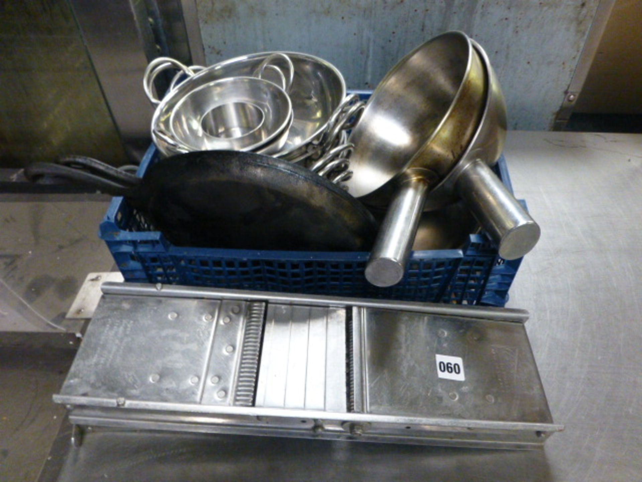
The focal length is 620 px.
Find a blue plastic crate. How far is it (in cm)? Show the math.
Position in the image: (305, 267)
Edges: (110, 248), (511, 280)
Span in the image = sqrt((511 - 110)^2 + (280 - 248)^2) = 402 px
Physical span: about 39.0 cm
Distance from the camera = focal length * physical span / span in the image = 620 * 39.0 / 402 = 60.1 cm
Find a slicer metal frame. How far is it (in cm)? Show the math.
Position in the image: (308, 368)
Edges: (77, 356), (539, 383)
Span in the image = sqrt((539 - 77)^2 + (383 - 356)^2) = 463 px
Physical span: about 39.8 cm
Distance from the camera = focal length * physical span / span in the image = 620 * 39.8 / 463 = 53.3 cm
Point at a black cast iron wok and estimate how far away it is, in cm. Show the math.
Position in the image: (230, 200)
Edges: (25, 169), (374, 223)
Span in the image = sqrt((374 - 25)^2 + (223 - 169)^2) = 353 px
Physical span: about 32.6 cm
Distance from the camera = focal length * physical span / span in the image = 620 * 32.6 / 353 = 57.3 cm
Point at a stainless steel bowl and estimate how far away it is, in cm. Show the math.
Position in the image: (302, 92)
Edges: (191, 67), (339, 104)
Span in the image = sqrt((339 - 191)^2 + (104 - 67)^2) = 153 px
Physical span: about 18.0 cm
Distance from the camera = focal length * physical span / span in the image = 620 * 18.0 / 153 = 72.9 cm
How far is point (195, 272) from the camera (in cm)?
61.8
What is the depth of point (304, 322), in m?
0.560
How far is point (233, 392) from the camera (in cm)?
51.4
